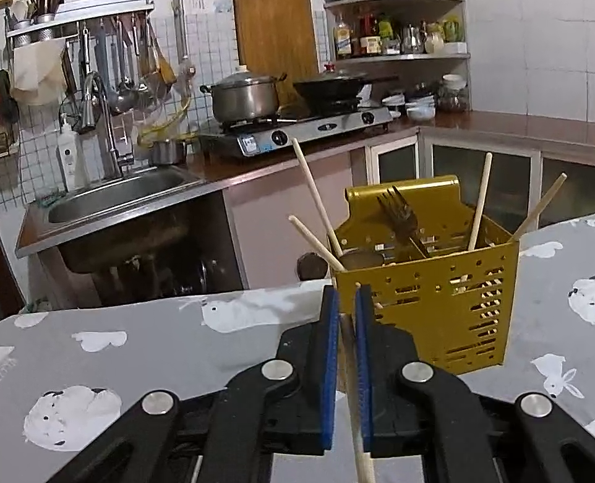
Work out whether point (492, 51) or point (247, 109) is the more distant one.
Point (492, 51).

What depth would a depth sensor at the camera report for point (198, 201)?
1.18 metres.

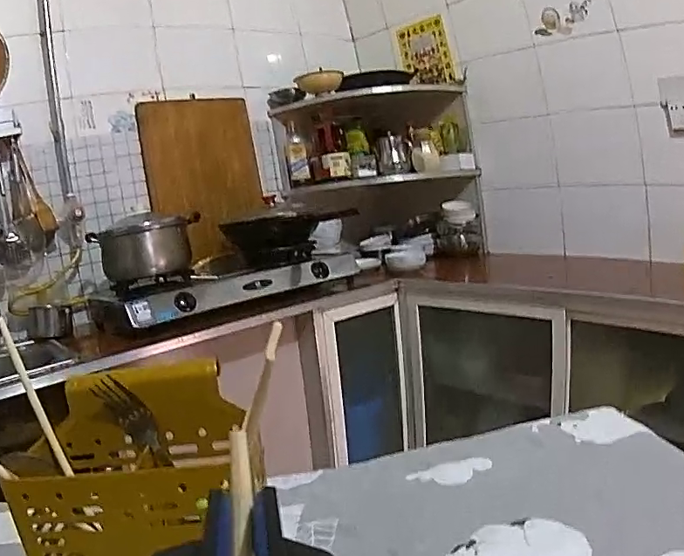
Work out whether point (479, 450) or point (285, 343) is the more distant one.
Point (285, 343).

What depth would a depth sensor at the camera report for point (273, 81)?
2.03 metres.

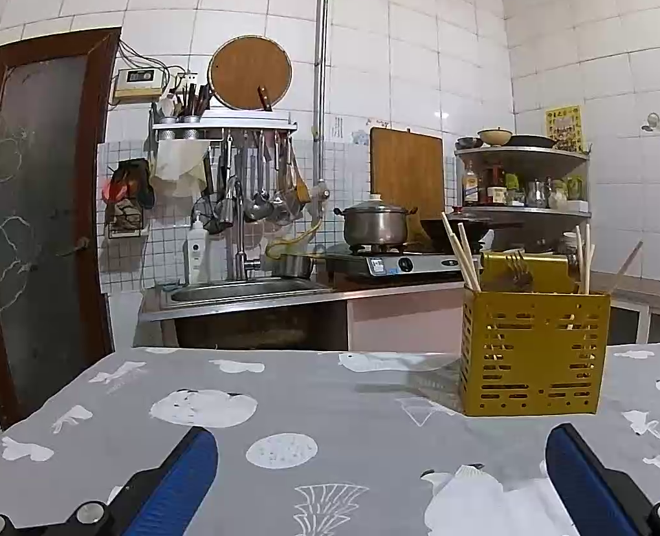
Work out whether point (387, 290) or point (165, 341) is the more distant one.
Point (387, 290).

What depth would a depth sensor at the camera report for point (433, 370)?
0.49 metres.

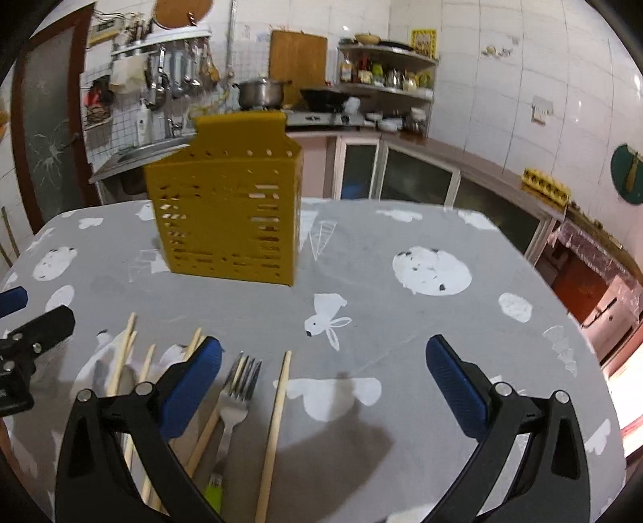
Work out whether point (485, 132) or point (170, 396) is the more distant one.
Point (485, 132).

What depth would a depth sensor at the camera report for point (266, 127)?
0.23 metres.

